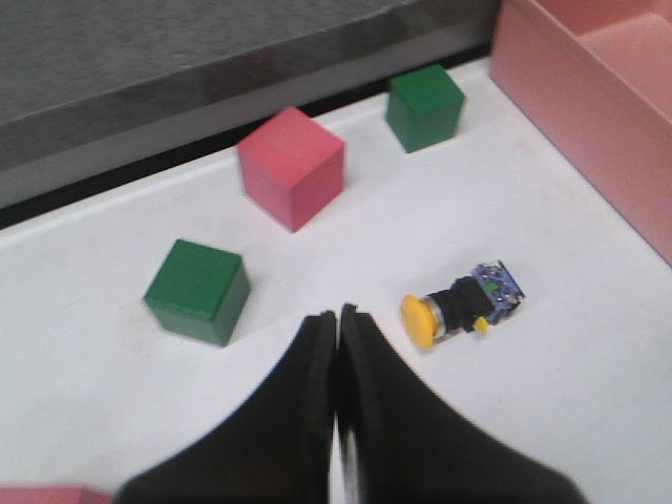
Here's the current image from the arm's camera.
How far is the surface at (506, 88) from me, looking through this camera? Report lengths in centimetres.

47.5cm

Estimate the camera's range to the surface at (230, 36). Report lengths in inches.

15.1in

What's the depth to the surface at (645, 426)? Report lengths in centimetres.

32.8cm

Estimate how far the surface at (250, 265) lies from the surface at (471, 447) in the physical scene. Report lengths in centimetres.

33.7cm

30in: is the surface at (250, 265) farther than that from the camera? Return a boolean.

false

